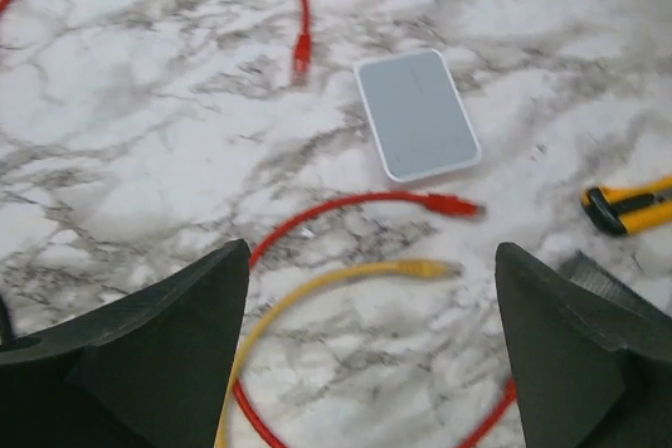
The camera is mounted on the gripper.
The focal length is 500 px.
**How far is the yellow-and-black tool handle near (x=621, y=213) from where the fingertips are?
(A) 17.7 cm
(B) 24.7 cm**
B

